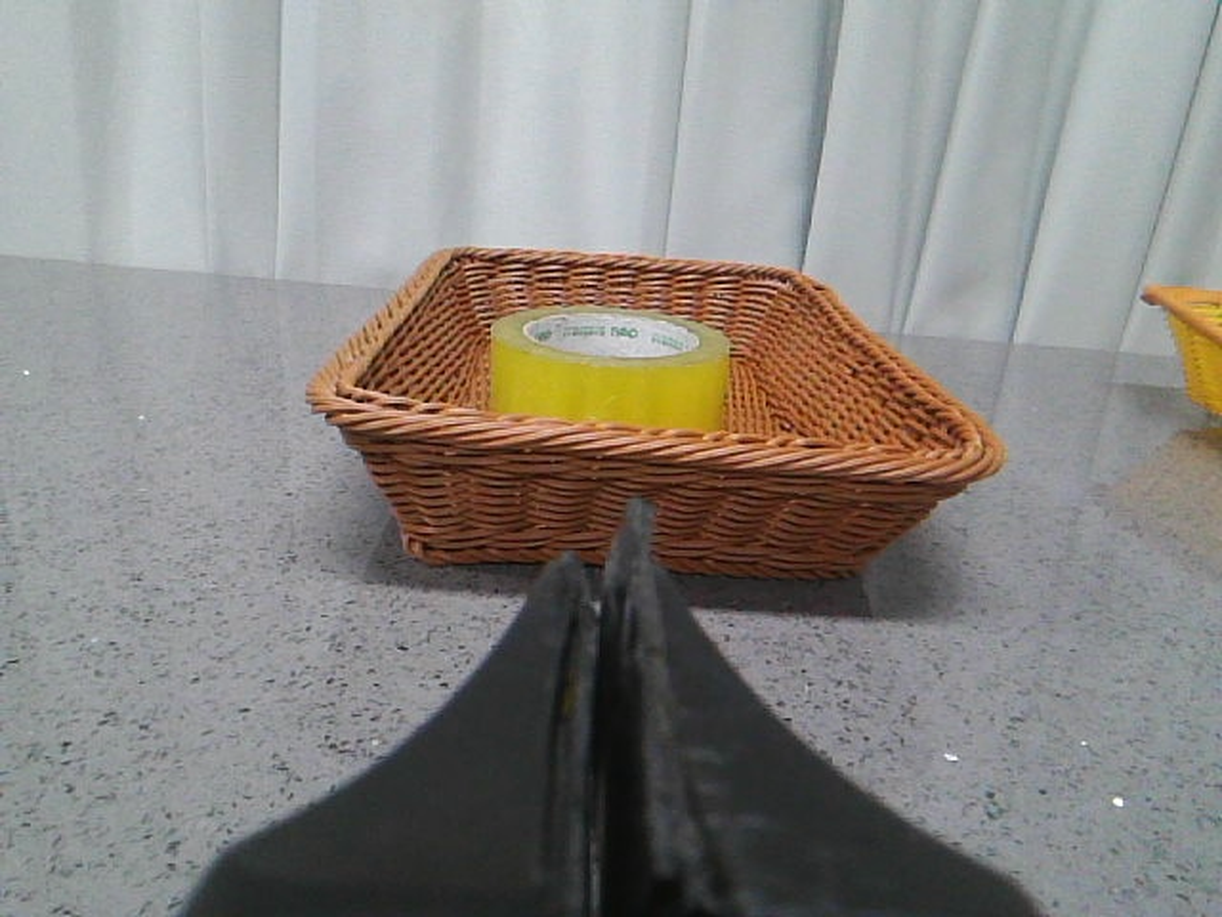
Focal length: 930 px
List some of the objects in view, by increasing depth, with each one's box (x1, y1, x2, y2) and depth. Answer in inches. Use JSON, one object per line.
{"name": "brown wicker basket", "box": [307, 248, 1004, 577], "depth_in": 12.5}
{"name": "yellow tape roll", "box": [491, 308, 729, 430], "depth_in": 15.1}

